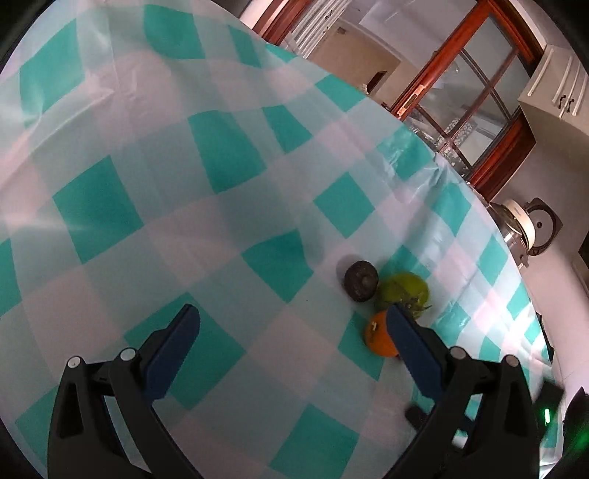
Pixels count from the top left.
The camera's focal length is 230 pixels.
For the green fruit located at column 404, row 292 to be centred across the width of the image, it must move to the left.
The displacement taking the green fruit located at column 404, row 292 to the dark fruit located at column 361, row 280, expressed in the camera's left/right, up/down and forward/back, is 4.2 centimeters to the left, 1.1 centimeters up and 1.4 centimeters forward.
